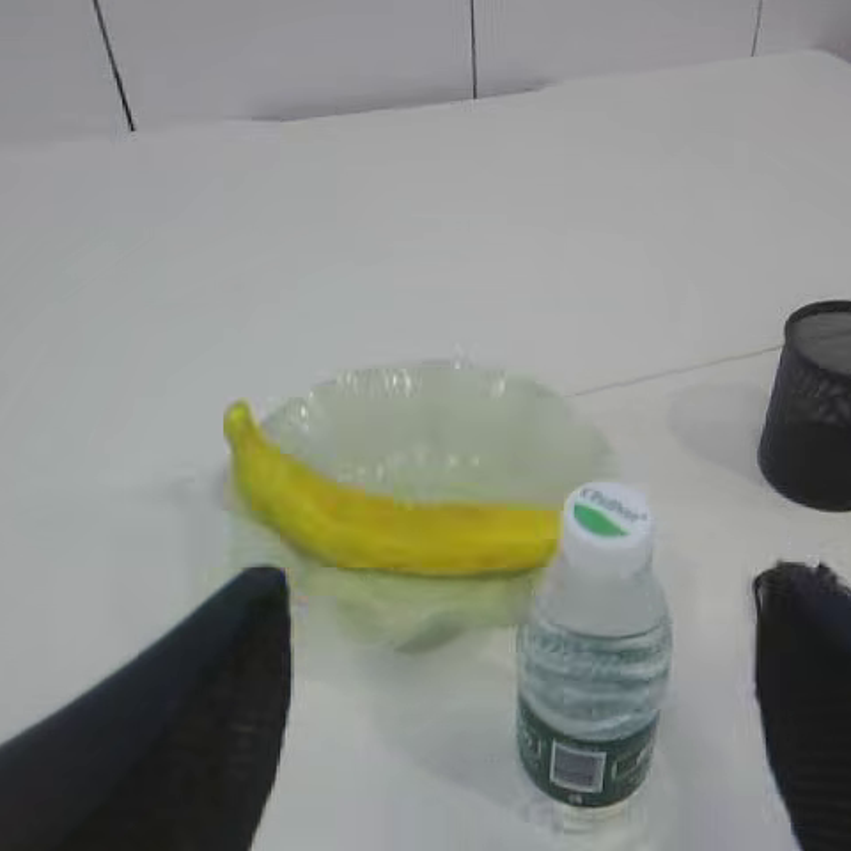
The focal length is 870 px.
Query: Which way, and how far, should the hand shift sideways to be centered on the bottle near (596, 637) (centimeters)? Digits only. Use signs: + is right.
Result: 2.7
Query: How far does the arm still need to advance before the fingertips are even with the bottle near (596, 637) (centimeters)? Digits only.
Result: 15.6
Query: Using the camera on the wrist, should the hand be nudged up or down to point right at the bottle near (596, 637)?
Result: down
